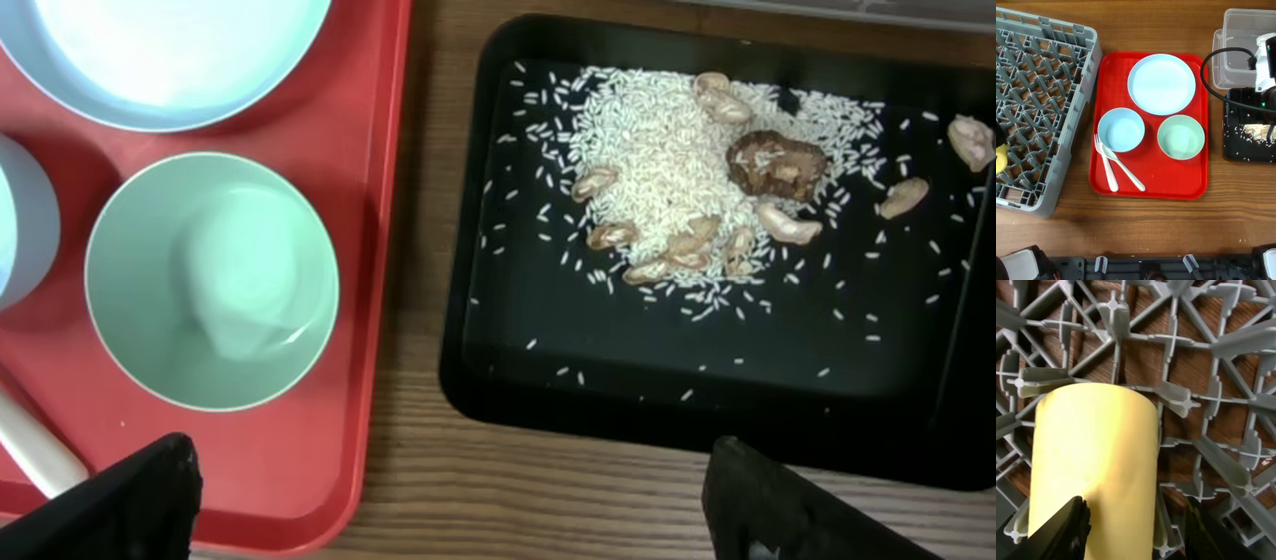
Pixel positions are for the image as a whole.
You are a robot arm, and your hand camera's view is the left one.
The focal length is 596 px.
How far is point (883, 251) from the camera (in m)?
0.294
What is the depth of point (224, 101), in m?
0.302
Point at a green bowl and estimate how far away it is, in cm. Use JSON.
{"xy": [213, 279], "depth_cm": 31.5}
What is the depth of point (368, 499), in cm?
32.5
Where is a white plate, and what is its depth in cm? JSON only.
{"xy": [154, 12], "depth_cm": 30.3}
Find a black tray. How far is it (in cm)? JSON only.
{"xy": [493, 359], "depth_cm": 31.1}
